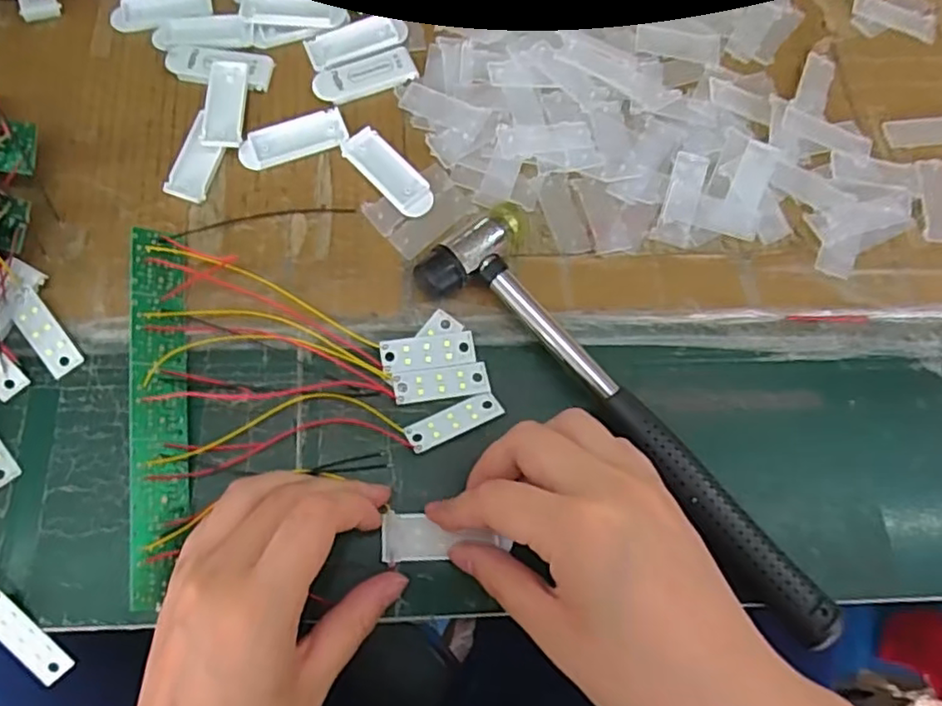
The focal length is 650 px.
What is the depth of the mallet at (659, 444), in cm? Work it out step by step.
Edges: (464, 224), (810, 648)
Real size: about 25.4 cm
Apparent size = sqrt((810 - 464)^2 + (648 - 224)^2) = 547 px
Depth = focal length * real size / apparent size = 650 * 25.4 / 547 = 30.2 cm
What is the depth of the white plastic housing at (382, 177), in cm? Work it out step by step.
Edges: (352, 135), (428, 212)
Real size: about 5.7 cm
Apparent size = sqrt((428 - 352)^2 + (212 - 135)^2) = 108 px
Depth = focal length * real size / apparent size = 650 * 5.7 / 108 = 34.3 cm
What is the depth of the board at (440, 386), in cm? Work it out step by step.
Edges: (393, 389), (488, 376)
Real size: about 4.6 cm
Apparent size = sqrt((488 - 393)^2 + (389 - 376)^2) = 96 px
Depth = focal length * real size / apparent size = 650 * 4.6 / 96 = 31.1 cm
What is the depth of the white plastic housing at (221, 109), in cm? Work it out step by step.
Edges: (229, 61), (219, 147)
Real size: about 4.6 cm
Apparent size = sqrt((229 - 219)^2 + (147 - 61)^2) = 87 px
Depth = focal length * real size / apparent size = 650 * 4.6 / 87 = 34.4 cm
